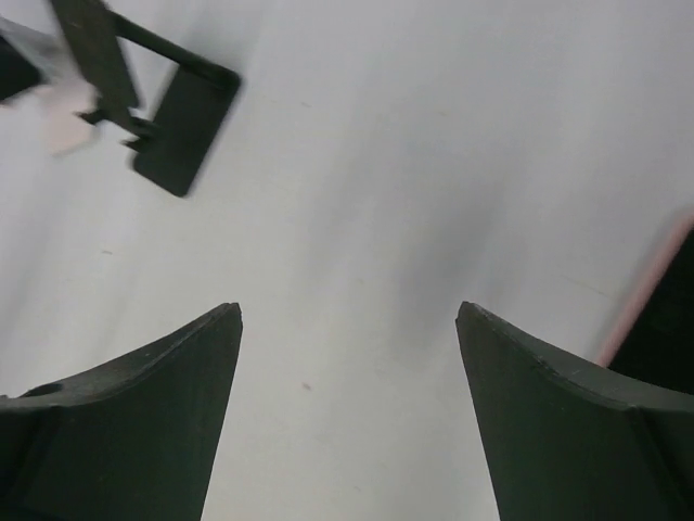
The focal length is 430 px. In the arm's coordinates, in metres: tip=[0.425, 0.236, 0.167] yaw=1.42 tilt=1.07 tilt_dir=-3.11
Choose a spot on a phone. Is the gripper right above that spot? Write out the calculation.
Phone: pixel (648, 346)
Going straight down, the gripper lands at: (421, 319)
Error right in the image ≈ 0.130 m
Error up in the image ≈ -0.019 m
Image right, in the arm's axes = (cos(yaw), sin(yaw)) = (cos(1.42), sin(1.42)) = (0.150, 0.989)
Image up, in the arm's axes = (-sin(yaw), cos(yaw)) = (-0.989, 0.150)
Move = error right × image right + error up × image up = 0.130 × (0.150, 0.989) + (-0.019) × (-0.989, 0.150) = (0.038, 0.126) m
New position = tip + move = (0.425, 0.236) + (0.038, 0.126) = (0.463, 0.362) m
Length of the move = √(0.038² + 0.126²) = 0.132 m
Lined up (within 0.02 m)? 0.132 ≥ 0.02, so no
